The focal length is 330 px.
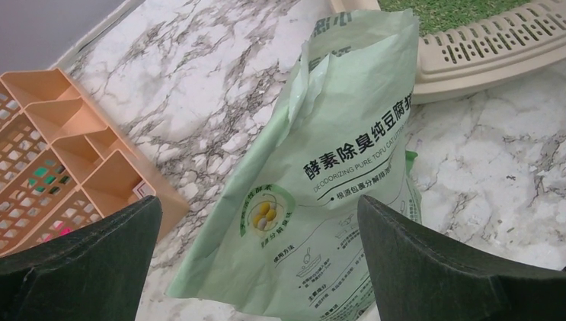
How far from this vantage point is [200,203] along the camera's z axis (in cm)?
44.2

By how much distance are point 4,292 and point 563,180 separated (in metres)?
0.48

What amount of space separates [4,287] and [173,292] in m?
0.12

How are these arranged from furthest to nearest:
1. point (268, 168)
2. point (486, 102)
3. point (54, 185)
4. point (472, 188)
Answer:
point (54, 185)
point (486, 102)
point (472, 188)
point (268, 168)

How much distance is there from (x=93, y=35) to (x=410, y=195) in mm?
594

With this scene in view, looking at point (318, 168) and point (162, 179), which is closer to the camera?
point (318, 168)

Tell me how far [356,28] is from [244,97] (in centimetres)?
24.7

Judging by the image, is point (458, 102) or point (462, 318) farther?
point (458, 102)

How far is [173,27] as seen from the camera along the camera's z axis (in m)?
0.55

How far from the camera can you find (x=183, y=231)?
0.43 metres

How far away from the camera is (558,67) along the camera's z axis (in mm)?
412

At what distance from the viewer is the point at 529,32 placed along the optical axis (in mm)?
340

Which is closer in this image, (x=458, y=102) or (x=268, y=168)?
(x=268, y=168)

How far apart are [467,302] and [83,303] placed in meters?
0.09

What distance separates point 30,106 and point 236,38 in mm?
305

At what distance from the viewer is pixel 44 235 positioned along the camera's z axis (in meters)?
0.39

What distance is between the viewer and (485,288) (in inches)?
2.43

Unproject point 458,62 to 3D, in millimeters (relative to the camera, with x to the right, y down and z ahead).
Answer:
(179, -100, 339)

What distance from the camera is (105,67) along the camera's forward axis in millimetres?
550

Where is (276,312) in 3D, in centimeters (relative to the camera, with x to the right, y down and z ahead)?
(-0.5, 11.9, 25.6)

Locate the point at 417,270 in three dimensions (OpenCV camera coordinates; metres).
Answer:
(0.036, 0.030, 0.090)

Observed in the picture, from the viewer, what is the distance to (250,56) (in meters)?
0.50

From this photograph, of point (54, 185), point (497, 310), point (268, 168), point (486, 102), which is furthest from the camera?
point (54, 185)
